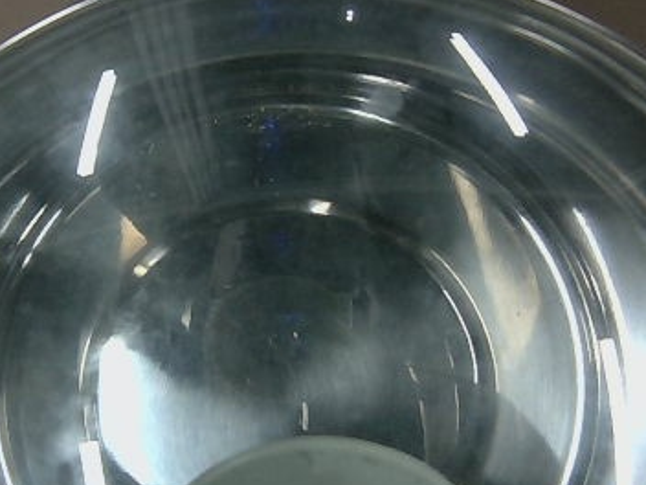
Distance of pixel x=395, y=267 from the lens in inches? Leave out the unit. 10.7
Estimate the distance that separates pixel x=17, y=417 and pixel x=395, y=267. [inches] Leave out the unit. 5.0
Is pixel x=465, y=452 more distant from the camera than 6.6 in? Yep
